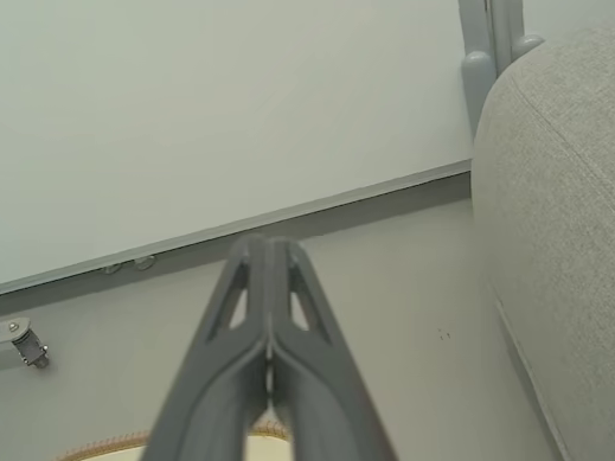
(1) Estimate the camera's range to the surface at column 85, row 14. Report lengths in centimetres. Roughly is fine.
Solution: 71 centimeters.
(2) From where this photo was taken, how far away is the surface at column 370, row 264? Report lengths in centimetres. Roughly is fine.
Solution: 85 centimeters.
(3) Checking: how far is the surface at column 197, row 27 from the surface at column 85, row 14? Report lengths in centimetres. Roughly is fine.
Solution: 14 centimeters.
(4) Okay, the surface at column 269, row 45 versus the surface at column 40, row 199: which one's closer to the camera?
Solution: The surface at column 269, row 45.
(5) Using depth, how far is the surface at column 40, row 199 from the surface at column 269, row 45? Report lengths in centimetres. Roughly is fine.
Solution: 43 centimeters.
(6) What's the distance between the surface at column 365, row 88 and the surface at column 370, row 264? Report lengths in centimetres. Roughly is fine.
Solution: 25 centimeters.
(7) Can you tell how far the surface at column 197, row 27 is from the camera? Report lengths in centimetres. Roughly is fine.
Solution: 73 centimeters.
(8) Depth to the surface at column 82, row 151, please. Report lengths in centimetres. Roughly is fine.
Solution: 82 centimeters.
